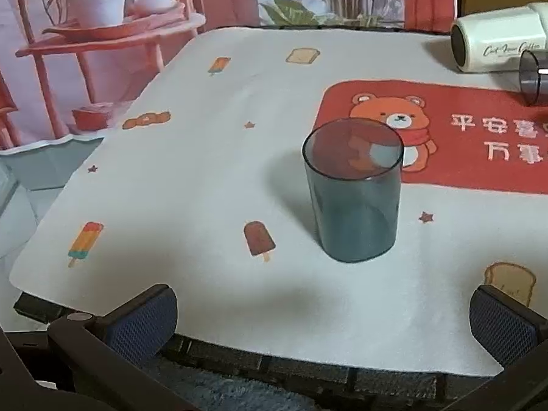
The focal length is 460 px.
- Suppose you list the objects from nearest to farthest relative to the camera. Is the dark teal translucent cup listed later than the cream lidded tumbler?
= no
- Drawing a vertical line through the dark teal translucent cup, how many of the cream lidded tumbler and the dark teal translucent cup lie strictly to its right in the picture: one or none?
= one
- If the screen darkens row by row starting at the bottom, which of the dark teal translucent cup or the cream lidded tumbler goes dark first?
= the dark teal translucent cup
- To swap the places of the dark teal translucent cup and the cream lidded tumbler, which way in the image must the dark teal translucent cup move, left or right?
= right
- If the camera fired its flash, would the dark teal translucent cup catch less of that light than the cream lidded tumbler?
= no
